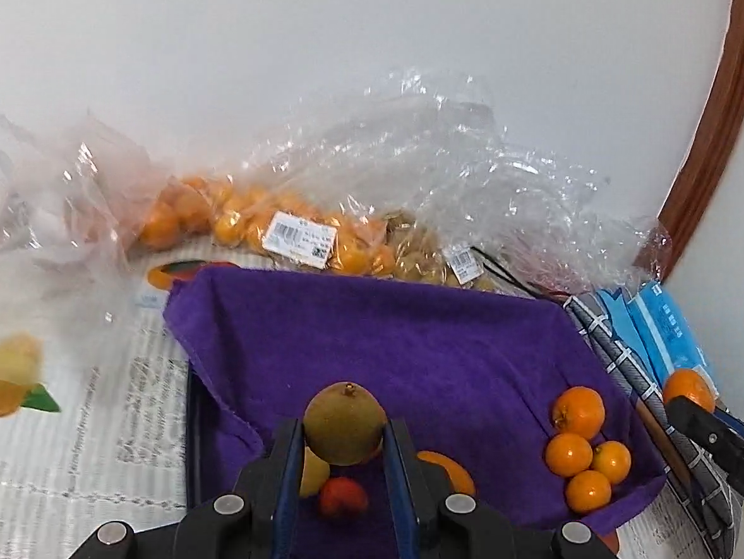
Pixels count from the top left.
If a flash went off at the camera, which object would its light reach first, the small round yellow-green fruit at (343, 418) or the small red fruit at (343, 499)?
the small round yellow-green fruit
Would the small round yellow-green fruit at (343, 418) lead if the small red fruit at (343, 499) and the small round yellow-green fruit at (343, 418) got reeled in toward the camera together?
yes
